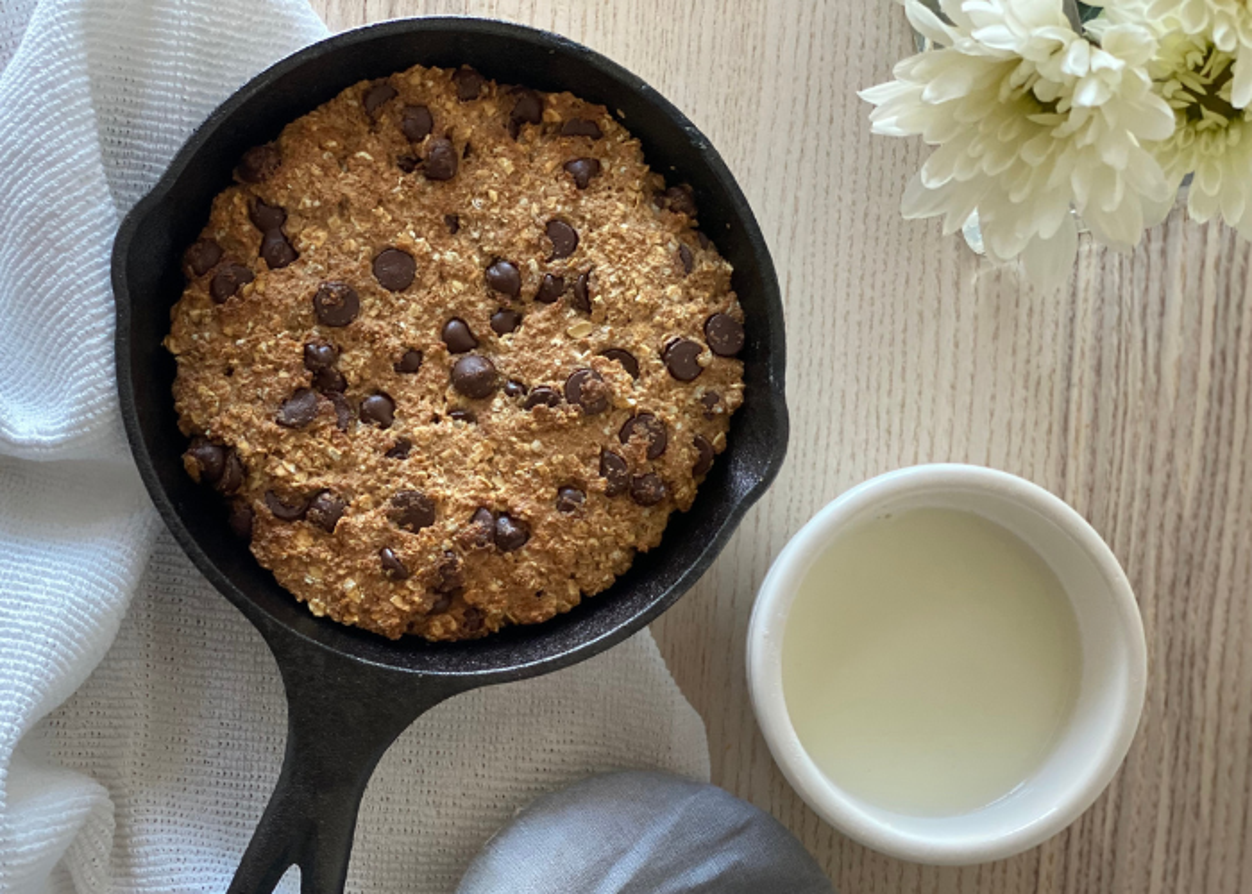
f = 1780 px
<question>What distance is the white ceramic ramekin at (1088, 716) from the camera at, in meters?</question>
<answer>0.461m.</answer>
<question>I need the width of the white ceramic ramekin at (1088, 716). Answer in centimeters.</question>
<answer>9.8cm.</answer>
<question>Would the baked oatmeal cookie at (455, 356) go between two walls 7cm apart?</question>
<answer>Nope.</answer>
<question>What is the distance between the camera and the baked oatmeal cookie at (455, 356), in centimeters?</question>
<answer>43.3cm.</answer>
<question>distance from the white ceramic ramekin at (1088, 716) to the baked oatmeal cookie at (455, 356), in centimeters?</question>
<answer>18.8cm.</answer>
